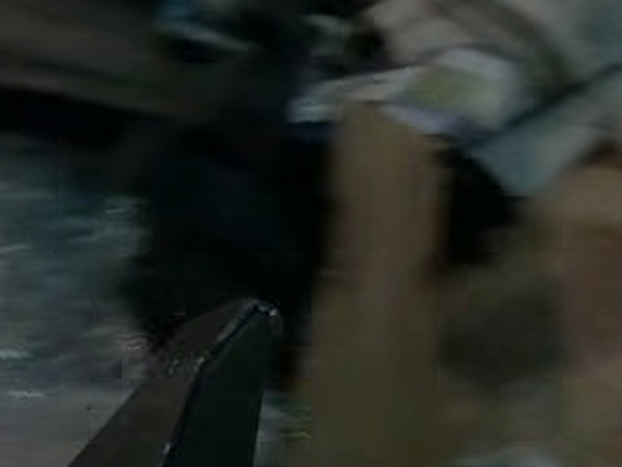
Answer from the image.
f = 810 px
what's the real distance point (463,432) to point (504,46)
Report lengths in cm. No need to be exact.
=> 27
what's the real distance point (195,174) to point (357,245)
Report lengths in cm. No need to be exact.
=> 5
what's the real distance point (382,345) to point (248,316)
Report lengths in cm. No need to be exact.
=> 12
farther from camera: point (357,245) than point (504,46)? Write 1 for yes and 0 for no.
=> 0
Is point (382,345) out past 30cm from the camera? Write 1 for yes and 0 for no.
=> 0
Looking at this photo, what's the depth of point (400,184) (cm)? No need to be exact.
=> 24
